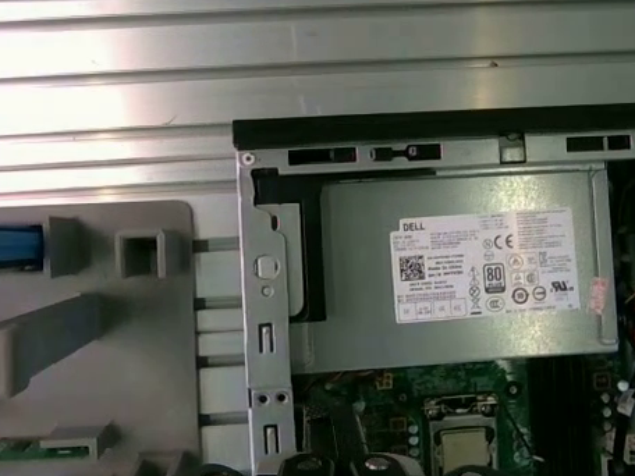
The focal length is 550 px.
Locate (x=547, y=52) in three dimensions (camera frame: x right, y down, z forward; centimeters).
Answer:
(16.5, -13.3, 39.1)

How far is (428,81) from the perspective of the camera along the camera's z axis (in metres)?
0.386

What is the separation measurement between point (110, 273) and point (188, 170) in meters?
0.087

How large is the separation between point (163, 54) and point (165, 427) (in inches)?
10.01

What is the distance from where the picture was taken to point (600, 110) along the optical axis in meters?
0.219

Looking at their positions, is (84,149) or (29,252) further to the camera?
(84,149)

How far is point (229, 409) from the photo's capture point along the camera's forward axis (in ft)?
1.244

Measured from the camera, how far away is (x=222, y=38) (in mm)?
375

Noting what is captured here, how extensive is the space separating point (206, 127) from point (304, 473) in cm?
30.3

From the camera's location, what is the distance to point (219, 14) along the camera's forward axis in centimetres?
37.4

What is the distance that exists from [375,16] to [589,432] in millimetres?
317

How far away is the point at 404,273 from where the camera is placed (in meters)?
0.227

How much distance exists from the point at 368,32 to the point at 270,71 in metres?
0.074

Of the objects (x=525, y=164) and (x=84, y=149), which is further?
(x=84, y=149)

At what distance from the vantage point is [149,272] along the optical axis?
359mm

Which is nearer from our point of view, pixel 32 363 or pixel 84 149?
pixel 32 363

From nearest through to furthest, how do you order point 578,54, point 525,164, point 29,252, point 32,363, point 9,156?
point 525,164
point 32,363
point 29,252
point 9,156
point 578,54

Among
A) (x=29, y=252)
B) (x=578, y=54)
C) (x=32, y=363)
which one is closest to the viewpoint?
(x=32, y=363)

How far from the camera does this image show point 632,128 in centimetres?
22.2

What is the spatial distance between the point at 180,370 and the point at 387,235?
21.0cm

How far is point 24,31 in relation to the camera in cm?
36.5

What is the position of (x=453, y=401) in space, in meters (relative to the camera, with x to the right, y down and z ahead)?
(0.089, 0.107, 0.369)

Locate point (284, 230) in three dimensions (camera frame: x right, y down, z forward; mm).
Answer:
(-13, -3, 210)
